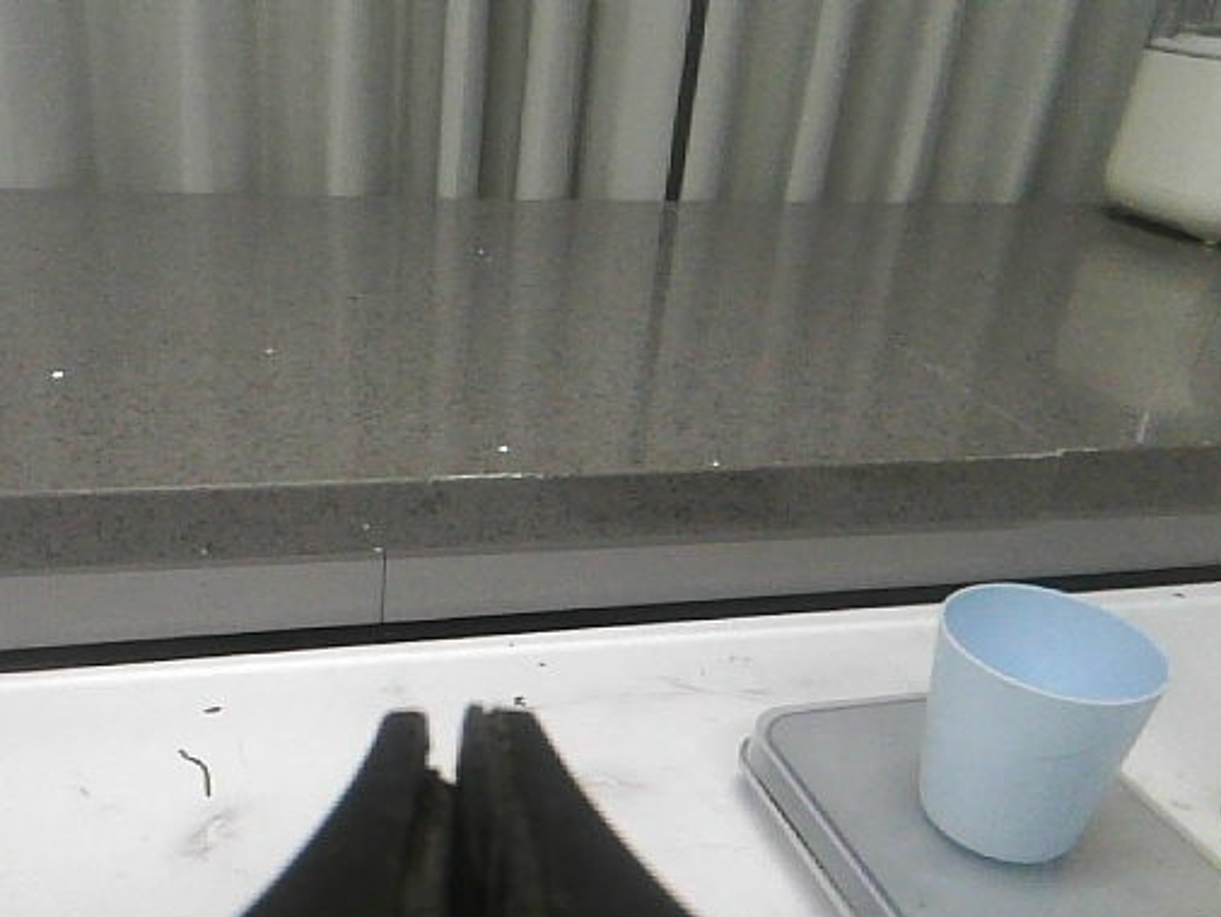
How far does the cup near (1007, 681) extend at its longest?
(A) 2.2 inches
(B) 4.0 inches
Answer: B
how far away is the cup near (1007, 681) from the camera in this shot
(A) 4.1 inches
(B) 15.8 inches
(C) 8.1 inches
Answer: B
